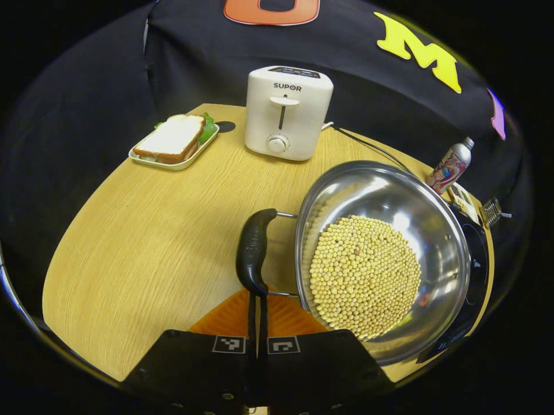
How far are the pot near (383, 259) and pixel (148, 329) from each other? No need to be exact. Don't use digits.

two hundred eighty-eight millimetres

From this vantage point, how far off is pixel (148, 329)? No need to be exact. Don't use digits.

one hundred eleven millimetres

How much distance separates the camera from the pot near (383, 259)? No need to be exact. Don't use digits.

two hundred one millimetres

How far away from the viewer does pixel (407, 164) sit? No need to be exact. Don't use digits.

three hundred seventy millimetres

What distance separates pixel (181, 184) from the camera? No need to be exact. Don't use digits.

two hundred thirty-three millimetres

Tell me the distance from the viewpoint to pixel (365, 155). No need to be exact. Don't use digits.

three hundred fifty-one millimetres

